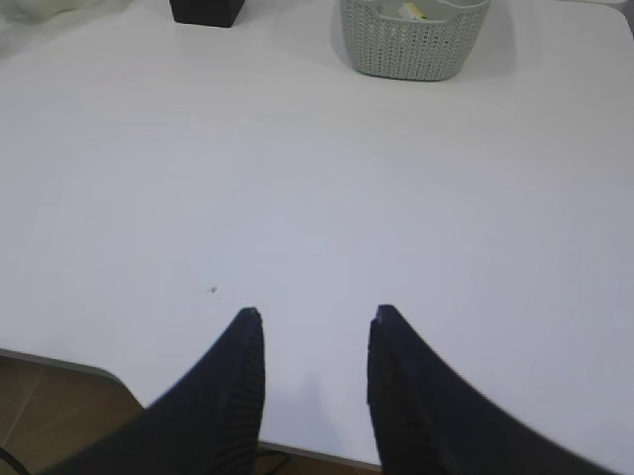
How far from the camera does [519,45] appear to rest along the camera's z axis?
0.568 meters

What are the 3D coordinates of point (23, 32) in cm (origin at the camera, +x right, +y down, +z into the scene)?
(-35.9, -22.7, 59.4)

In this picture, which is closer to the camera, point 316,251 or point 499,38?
point 316,251

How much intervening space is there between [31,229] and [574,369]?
43.0cm

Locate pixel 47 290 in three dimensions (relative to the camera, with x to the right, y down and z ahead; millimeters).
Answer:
(-207, 54, 373)

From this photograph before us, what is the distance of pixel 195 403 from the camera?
7.7 centimetres

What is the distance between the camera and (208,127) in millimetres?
485

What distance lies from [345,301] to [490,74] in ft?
1.062

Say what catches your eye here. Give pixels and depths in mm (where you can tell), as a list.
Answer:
- pen holder [206, 11]
- basket [415, 46]: 489 mm

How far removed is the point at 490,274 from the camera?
37.8 cm

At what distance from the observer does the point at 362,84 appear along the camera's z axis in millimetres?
526

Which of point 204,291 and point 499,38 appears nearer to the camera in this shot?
point 204,291

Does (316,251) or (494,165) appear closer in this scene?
(316,251)

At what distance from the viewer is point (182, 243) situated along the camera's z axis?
15.69 inches

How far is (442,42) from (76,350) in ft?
1.369

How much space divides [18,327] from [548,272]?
397 mm

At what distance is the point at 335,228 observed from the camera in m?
0.407

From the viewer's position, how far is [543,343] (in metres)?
0.344
